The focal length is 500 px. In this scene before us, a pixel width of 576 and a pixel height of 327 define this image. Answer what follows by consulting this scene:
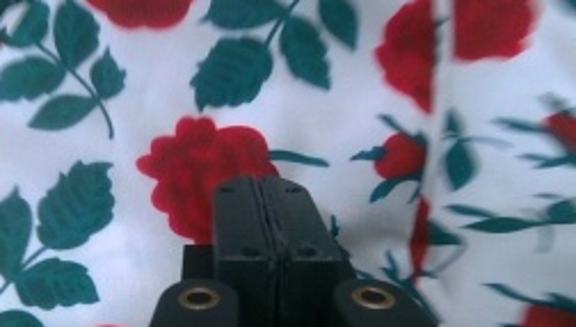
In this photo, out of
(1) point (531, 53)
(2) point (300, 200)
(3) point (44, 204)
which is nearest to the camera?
(2) point (300, 200)

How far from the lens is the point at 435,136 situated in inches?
5.93

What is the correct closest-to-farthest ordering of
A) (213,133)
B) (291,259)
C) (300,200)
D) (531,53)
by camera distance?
1. (291,259)
2. (300,200)
3. (213,133)
4. (531,53)

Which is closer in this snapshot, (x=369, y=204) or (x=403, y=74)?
(x=369, y=204)

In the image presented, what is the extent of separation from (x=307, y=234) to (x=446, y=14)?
4.12 inches

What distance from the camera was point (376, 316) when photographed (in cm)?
6.8

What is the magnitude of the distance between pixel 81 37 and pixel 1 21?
0.090 feet

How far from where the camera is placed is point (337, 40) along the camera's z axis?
157mm

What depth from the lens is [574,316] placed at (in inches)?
5.05

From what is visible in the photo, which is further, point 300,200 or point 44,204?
point 44,204

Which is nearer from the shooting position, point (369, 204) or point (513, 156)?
point (369, 204)

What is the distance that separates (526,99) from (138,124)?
0.368 feet

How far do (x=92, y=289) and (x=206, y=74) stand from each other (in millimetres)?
70

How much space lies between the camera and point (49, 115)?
129 millimetres

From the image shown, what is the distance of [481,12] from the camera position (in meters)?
0.16

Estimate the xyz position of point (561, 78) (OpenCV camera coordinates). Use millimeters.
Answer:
(78, -24, 158)

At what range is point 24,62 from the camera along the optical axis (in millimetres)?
130

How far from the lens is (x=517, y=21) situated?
16.2cm

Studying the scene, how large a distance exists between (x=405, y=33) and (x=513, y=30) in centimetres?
3.1

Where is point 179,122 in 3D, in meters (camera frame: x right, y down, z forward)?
(-0.032, -0.012, 0.141)

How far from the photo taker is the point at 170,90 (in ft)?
0.47

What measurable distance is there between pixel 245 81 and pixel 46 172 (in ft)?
0.20

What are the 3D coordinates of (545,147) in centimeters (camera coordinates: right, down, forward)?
(7.1, -0.4, 15.2)
